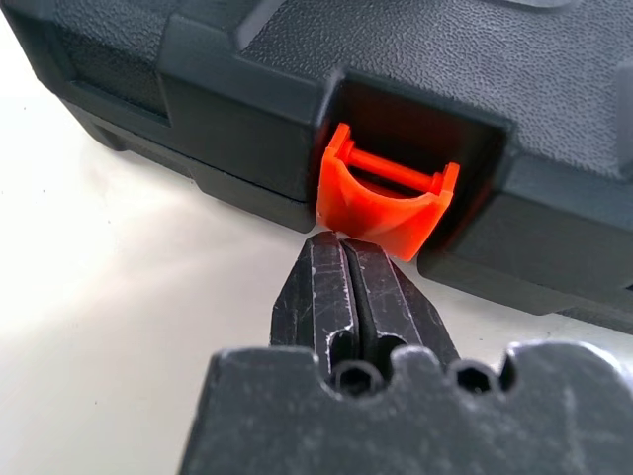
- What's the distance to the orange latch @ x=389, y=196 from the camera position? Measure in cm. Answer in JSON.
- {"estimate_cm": 7.7}
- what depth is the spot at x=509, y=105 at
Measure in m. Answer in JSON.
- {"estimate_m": 0.068}
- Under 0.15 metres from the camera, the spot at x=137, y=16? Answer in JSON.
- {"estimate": true}
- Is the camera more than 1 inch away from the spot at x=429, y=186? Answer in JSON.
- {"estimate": true}
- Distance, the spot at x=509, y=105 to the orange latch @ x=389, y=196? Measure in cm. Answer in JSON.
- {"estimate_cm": 2.6}
